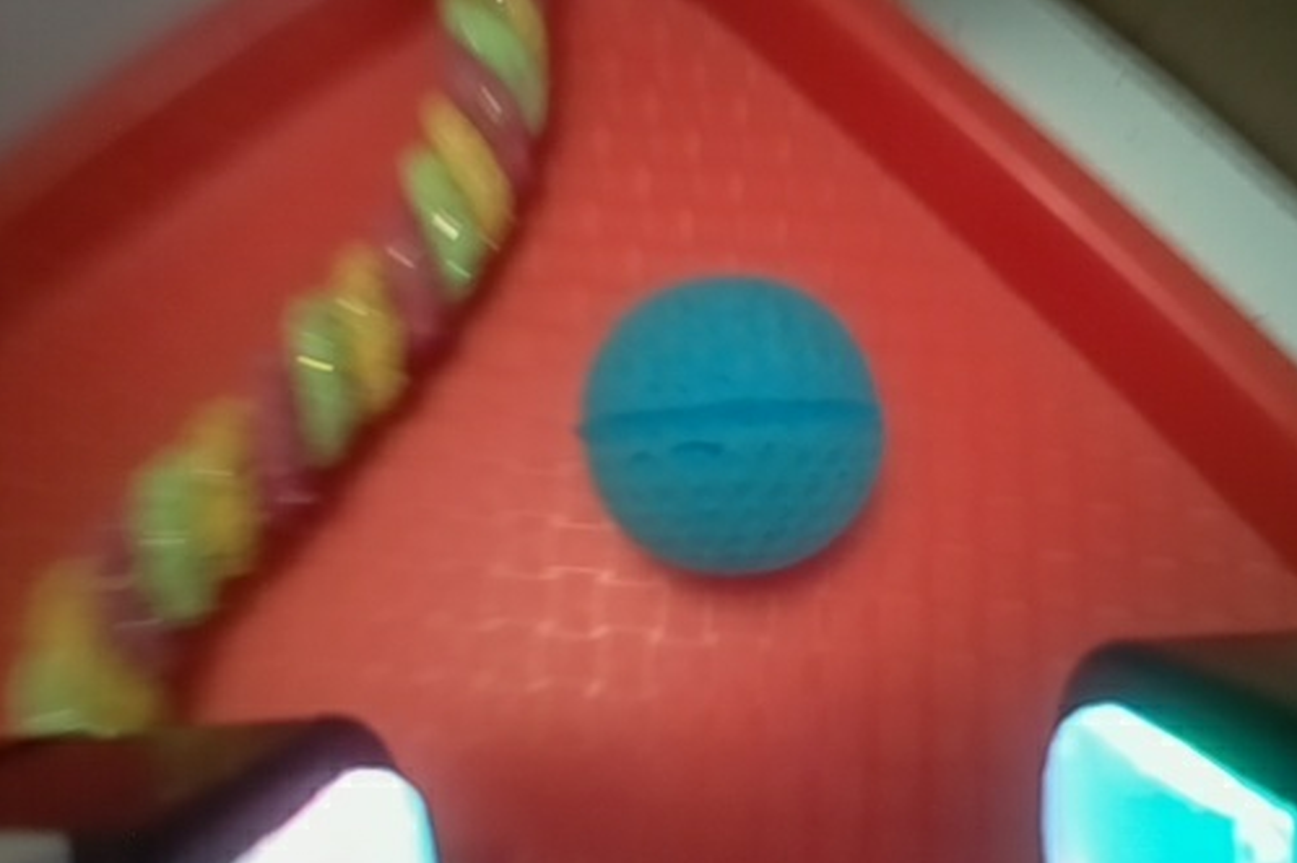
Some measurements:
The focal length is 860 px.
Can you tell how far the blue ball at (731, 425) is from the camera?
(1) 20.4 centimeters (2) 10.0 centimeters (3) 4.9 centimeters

(2) 10.0 centimeters

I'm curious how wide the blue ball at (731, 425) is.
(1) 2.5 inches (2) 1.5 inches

(2) 1.5 inches

